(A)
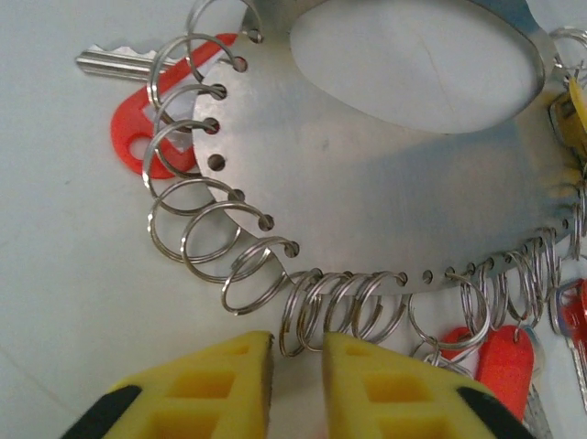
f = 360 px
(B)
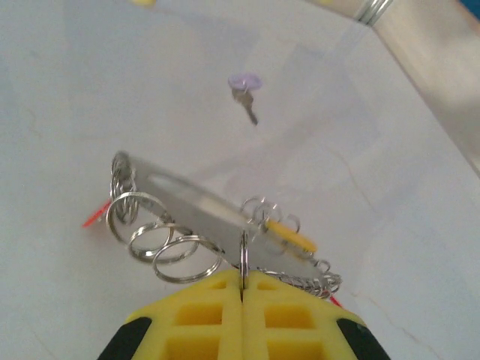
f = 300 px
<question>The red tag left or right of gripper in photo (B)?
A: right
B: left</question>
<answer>B</answer>
